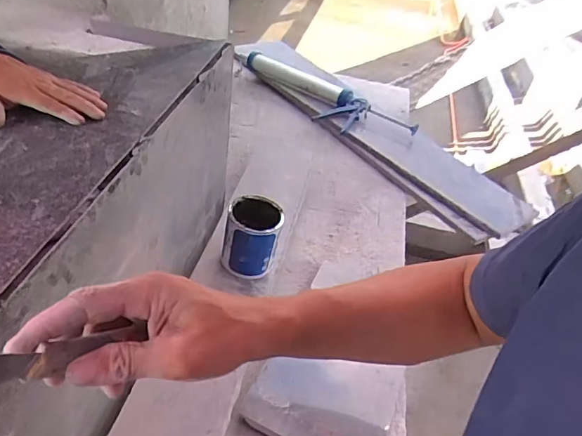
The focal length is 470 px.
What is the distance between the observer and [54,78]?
0.62m

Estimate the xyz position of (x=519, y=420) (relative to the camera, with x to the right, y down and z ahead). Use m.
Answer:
(0.124, 0.111, 0.266)

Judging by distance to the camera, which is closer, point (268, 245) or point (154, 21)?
point (268, 245)

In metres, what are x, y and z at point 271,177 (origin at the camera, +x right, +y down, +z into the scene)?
(-0.048, -0.097, 1.135)

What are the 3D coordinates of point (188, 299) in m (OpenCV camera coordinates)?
(-0.066, 0.052, 0.297)

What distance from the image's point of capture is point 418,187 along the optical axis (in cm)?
138.9

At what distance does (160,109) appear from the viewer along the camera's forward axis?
0.66m

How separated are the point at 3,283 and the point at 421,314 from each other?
0.35 meters

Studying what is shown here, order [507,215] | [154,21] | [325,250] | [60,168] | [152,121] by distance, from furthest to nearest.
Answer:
[507,215] → [154,21] → [325,250] → [152,121] → [60,168]

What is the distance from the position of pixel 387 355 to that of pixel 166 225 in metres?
0.47

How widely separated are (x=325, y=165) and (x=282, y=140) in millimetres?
210

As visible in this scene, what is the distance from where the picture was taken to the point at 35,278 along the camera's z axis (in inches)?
15.73

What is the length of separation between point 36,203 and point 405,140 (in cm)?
128.5

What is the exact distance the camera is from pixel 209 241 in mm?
966

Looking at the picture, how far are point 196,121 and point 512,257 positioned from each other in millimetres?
592

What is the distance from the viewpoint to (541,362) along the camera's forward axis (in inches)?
10.30

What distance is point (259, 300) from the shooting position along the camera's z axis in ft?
1.12

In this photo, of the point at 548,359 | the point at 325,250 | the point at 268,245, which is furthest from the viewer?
the point at 325,250

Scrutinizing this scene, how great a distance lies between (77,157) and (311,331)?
0.35 metres

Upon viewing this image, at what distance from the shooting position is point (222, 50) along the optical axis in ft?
2.82

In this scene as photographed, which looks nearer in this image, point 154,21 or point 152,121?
point 152,121

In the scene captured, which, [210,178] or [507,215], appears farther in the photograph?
[507,215]

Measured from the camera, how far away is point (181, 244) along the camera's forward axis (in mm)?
896
